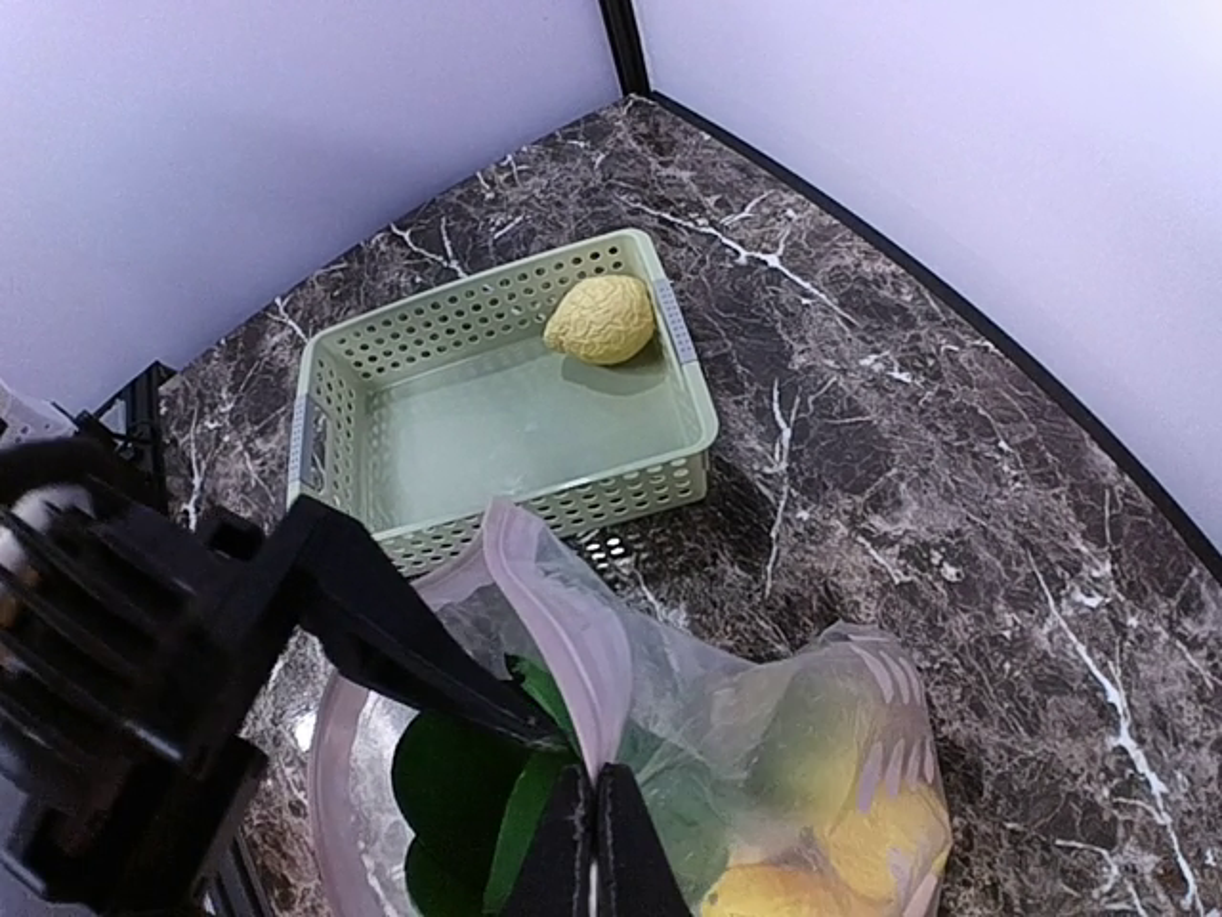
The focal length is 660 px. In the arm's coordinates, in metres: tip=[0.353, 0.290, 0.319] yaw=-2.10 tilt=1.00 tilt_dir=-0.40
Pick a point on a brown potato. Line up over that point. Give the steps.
Brown potato: pixel (602, 318)
Spot straight below the gripper: (701, 805)
Offset right in the picture ≈ -0.045 m
Offset up in the picture ≈ 0.328 m
Picture right, in the arm's axes = (cos(yaw), sin(yaw)) = (cos(-2.10), sin(-2.10)) = (-0.505, -0.863)
Picture up, in the arm's axes = (-sin(yaw), cos(yaw)) = (0.863, -0.505)
Move = offset right × picture right + offset up × picture up = -0.045 × (-0.505, -0.863) + 0.328 × (0.863, -0.505) = (0.306, -0.127) m
Goal = tip + move = (0.353, 0.290) + (0.306, -0.127) = (0.659, 0.163) m
Distance to move = √(0.306² + (-0.127)²) = 0.331 m
Lined up before moving (within 0.02 m)? 0.331 ≥ 0.02, so no
